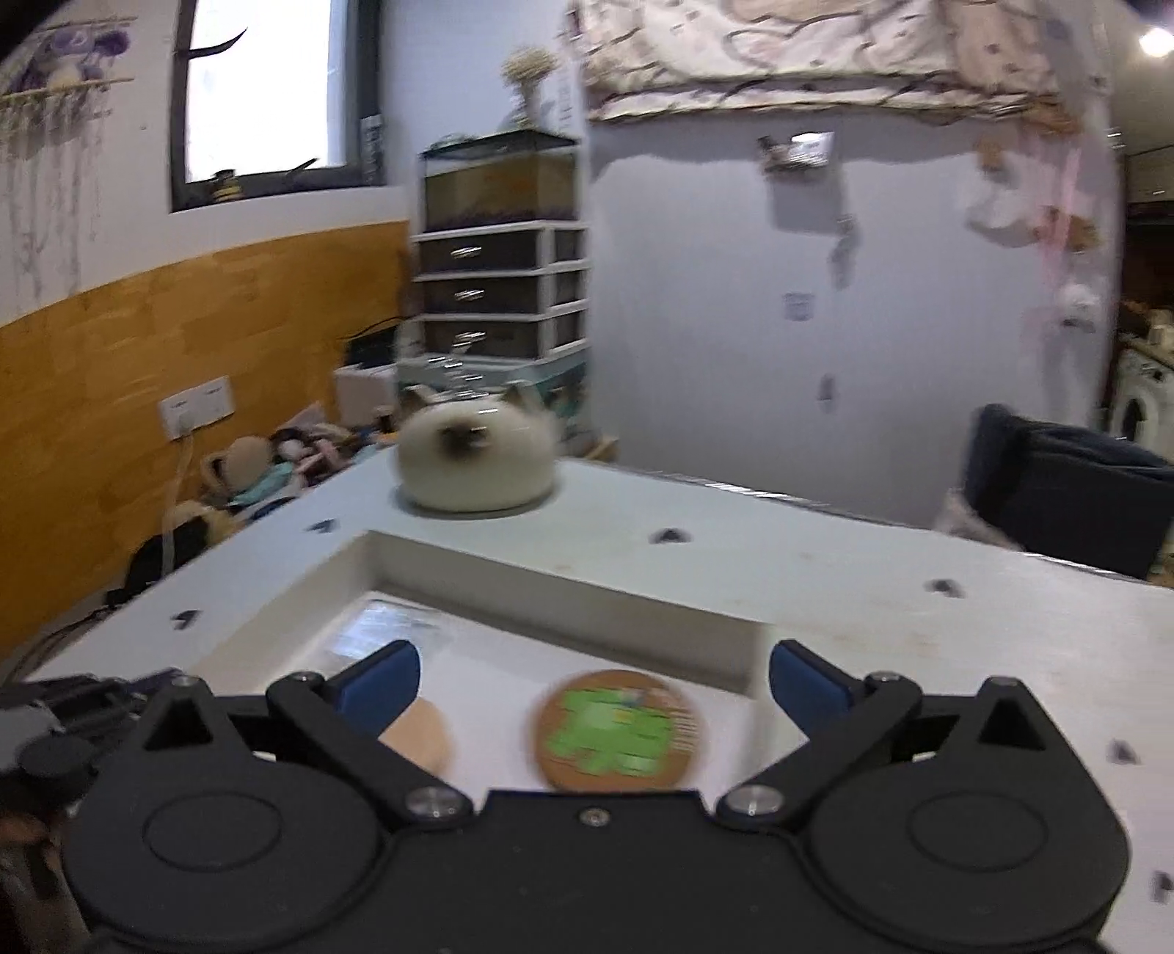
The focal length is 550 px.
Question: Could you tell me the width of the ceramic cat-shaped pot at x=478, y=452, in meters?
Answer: About 0.119 meters.

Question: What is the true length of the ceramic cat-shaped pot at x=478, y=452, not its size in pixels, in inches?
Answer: About 6.5 inches.

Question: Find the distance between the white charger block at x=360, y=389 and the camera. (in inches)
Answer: About 46.3 inches.

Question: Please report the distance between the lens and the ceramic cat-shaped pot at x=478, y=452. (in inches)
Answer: About 20.1 inches.

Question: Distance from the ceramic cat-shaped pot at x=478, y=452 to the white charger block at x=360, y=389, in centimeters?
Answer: About 83.2 centimeters.

